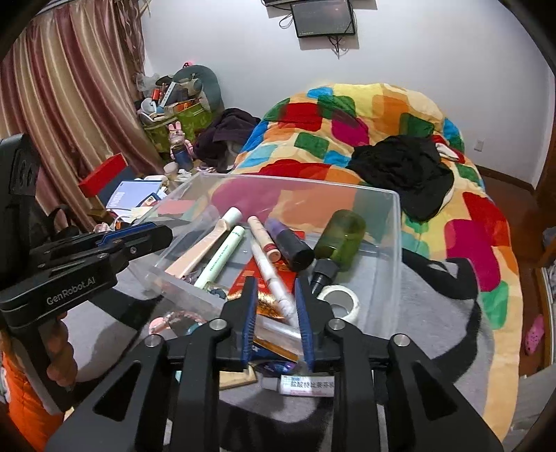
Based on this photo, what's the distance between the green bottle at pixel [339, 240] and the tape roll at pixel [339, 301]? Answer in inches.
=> 2.3 inches
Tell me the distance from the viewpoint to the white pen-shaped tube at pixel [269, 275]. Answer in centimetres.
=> 18.9 centimetres
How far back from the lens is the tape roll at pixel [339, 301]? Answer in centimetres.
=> 16.8 centimetres
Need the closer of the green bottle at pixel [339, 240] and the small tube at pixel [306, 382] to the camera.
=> The small tube
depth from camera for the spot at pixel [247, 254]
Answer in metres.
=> 0.251 metres
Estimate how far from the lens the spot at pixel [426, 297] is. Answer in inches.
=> 6.3 inches
